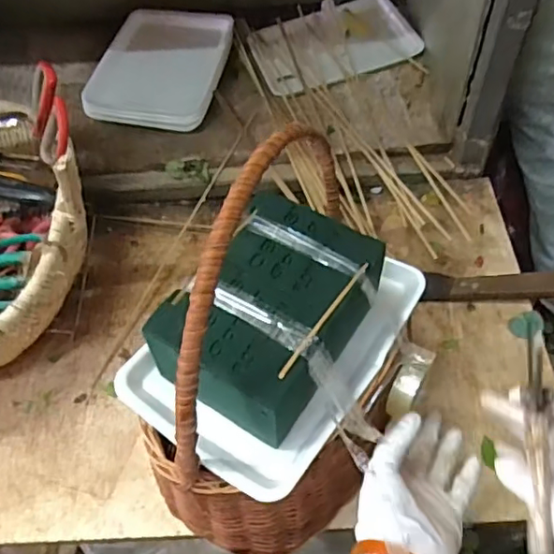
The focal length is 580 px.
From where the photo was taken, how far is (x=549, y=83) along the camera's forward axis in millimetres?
738

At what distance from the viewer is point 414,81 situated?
32.76 inches

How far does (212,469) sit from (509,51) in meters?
0.515

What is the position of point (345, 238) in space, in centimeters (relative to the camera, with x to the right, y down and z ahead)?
(5.2, -2.9, 43.9)

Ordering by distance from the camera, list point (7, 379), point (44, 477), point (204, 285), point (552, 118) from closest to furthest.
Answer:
point (204, 285)
point (44, 477)
point (7, 379)
point (552, 118)

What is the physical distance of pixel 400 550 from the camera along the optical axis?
0.399 m

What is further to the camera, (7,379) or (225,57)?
(225,57)

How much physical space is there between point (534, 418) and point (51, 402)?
46.3 cm

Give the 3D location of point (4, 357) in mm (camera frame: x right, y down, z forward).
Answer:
(-259, 76, 553)

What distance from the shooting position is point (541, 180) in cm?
86.5

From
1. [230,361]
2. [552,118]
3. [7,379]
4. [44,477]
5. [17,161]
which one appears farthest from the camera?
[552,118]

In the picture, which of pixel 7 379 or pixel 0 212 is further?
pixel 0 212

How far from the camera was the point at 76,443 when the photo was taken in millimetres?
582

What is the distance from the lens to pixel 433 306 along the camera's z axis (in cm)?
65.6

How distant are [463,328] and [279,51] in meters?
0.509

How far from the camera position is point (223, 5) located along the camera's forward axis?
0.968 meters

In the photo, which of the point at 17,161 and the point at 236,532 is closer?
the point at 236,532

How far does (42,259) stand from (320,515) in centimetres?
34.4

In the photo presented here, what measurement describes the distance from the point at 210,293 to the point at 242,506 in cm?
20.3

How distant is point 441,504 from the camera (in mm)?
458

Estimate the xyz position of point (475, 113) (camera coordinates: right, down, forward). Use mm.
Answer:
(235, -193, 687)

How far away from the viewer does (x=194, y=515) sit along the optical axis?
1.516 feet

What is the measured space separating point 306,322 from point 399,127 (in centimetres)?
47.0
